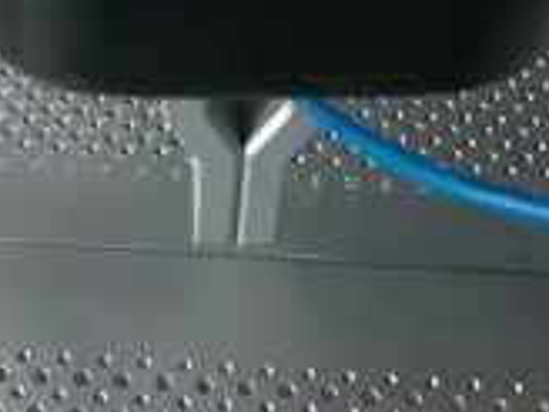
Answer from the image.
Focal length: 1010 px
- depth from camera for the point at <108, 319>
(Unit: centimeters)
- 50.9 centimeters
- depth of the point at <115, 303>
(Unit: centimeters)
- 51.6 centimeters
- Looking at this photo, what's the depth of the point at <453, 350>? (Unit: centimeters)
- 52.1 centimeters
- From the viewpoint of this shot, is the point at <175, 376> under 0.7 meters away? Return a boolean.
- True
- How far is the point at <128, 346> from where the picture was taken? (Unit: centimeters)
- 50.1 centimeters
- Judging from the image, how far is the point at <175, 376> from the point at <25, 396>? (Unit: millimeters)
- 73 millimeters
